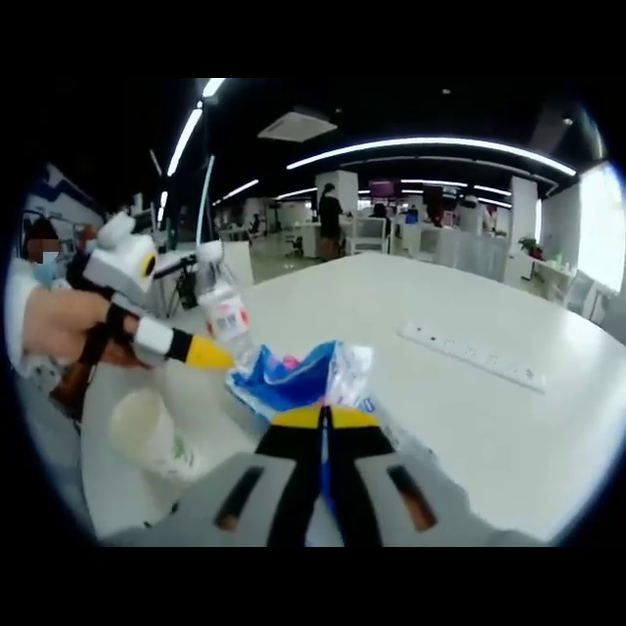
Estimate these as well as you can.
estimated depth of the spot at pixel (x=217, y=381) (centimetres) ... 24.9
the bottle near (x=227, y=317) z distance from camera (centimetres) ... 21.9
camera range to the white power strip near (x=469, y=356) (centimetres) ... 25.9
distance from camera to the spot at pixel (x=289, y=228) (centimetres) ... 495.0
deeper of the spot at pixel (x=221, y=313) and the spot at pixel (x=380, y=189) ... spot at pixel (x=380, y=189)
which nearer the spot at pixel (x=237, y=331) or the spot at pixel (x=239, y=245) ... spot at pixel (x=237, y=331)
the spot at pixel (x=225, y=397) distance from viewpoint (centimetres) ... 22.3
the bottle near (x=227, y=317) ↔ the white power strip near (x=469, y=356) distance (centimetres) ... 35.2
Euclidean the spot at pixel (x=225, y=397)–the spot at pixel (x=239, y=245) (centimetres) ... 180.0
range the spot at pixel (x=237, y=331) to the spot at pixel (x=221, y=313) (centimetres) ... 3.1
